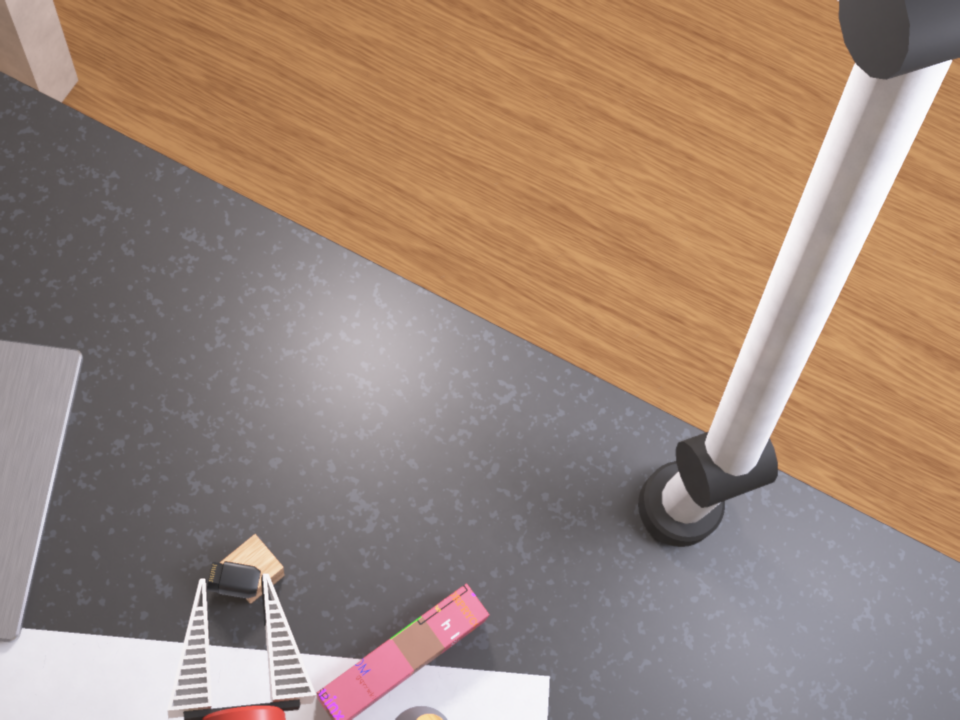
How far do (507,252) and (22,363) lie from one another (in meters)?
1.20

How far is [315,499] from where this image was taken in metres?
1.33

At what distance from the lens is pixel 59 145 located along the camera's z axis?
4.711 feet

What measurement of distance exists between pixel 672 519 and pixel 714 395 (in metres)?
1.04

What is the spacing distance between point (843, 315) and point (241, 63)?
49.42 inches

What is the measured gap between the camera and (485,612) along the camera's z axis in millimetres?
1263

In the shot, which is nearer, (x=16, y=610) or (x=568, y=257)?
(x=16, y=610)

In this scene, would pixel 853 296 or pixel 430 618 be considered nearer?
pixel 430 618

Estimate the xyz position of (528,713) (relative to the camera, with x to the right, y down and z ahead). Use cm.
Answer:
(4.9, 35.5, 127.7)

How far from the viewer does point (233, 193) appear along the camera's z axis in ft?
4.72

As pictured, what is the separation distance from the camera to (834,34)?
2.66m

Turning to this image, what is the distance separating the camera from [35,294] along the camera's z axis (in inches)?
53.98

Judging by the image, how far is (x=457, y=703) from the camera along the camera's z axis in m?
1.27

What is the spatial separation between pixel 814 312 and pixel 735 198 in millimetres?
1591

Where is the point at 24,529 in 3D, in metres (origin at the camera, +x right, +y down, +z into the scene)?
(-0.455, 0.169, 1.271)

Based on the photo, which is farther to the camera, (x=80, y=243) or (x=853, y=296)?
(x=853, y=296)

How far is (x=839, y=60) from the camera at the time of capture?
2635 millimetres

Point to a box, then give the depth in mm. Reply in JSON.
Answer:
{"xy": [402, 655], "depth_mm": 1239}
